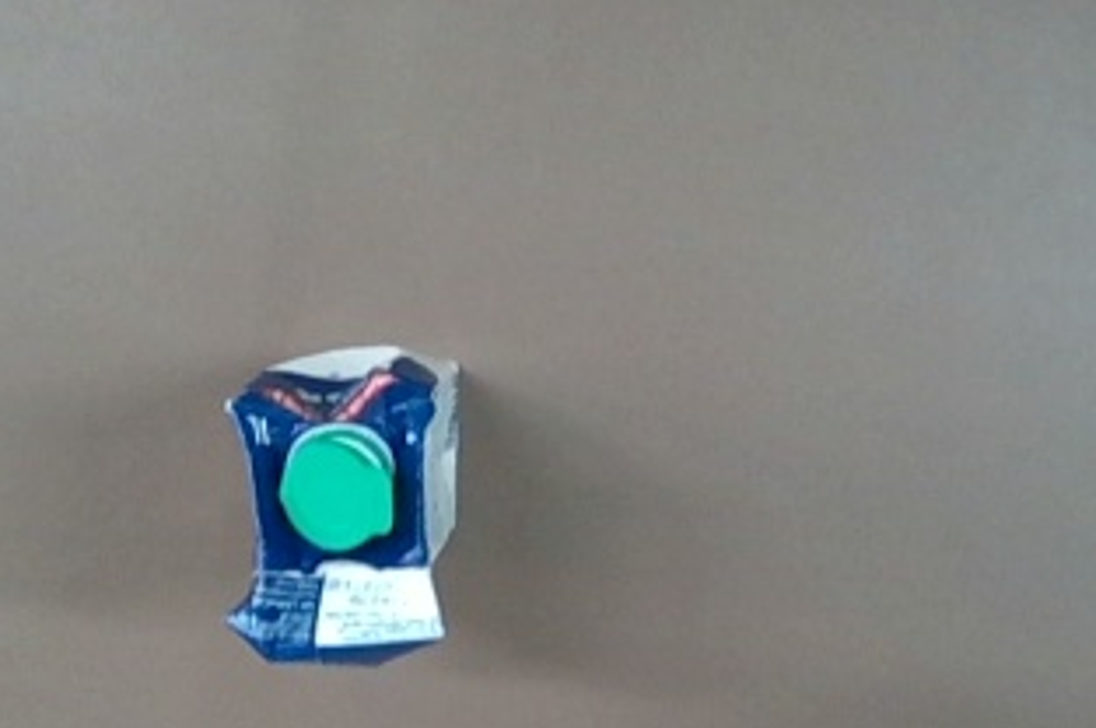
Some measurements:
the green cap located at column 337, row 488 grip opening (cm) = 3.2
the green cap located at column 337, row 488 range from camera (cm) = 37.2
